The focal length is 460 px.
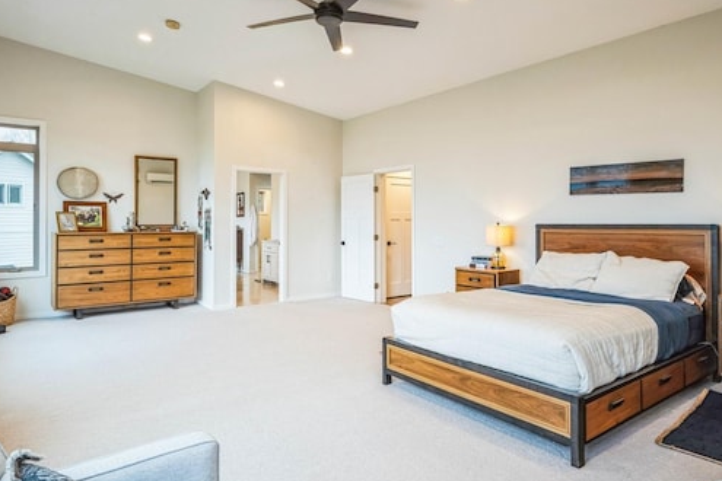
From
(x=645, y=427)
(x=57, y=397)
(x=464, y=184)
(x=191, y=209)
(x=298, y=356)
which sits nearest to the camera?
(x=645, y=427)

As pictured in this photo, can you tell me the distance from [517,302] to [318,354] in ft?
6.30

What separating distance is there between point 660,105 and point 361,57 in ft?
10.1

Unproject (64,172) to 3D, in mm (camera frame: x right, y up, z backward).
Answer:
(-3931, 905, -6118)

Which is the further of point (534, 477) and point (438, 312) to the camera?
point (438, 312)

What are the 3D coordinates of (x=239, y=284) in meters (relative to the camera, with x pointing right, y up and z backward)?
(-2.38, -0.87, -9.06)

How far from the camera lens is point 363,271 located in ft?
24.1

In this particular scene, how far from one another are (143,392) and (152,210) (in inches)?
157

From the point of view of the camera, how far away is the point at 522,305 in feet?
10.9

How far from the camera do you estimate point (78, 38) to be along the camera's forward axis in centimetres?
548

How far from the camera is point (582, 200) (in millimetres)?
4724

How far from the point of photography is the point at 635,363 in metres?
2.79

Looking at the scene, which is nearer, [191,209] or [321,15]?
[321,15]

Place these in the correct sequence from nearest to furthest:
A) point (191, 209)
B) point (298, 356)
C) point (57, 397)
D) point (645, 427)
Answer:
point (645, 427)
point (57, 397)
point (298, 356)
point (191, 209)

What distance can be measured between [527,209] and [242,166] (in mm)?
3991

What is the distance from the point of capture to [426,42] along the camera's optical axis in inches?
186

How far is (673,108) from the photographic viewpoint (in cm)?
408

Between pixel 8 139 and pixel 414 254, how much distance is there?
18.1 ft

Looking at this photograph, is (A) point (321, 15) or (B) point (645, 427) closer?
(B) point (645, 427)

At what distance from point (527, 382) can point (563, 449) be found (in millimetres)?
403

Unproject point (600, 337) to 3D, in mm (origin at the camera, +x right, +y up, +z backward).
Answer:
(1360, -550, -2602)

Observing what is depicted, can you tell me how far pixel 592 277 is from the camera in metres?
4.08

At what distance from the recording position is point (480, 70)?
5360mm
